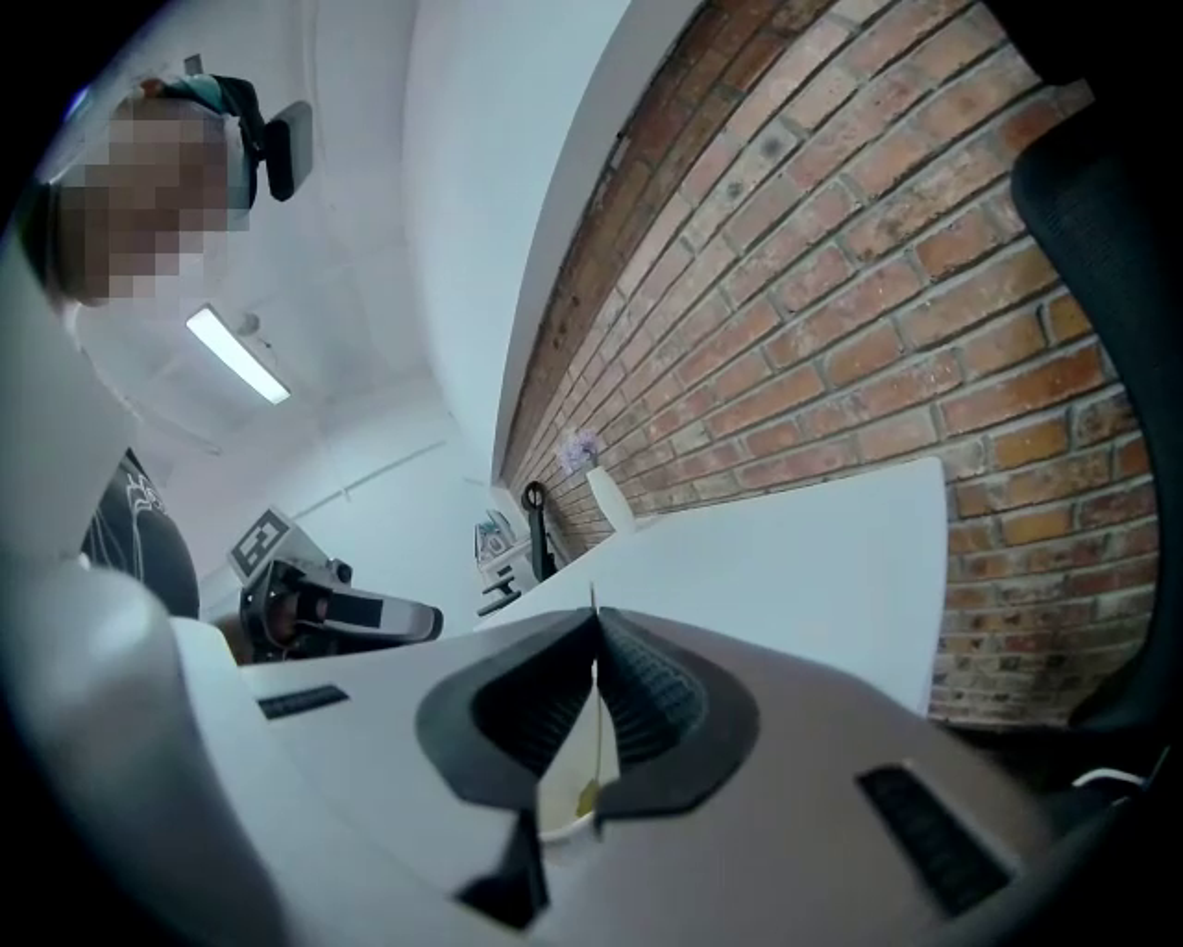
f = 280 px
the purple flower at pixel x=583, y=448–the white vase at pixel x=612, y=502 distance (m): 0.17
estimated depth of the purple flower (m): 0.74
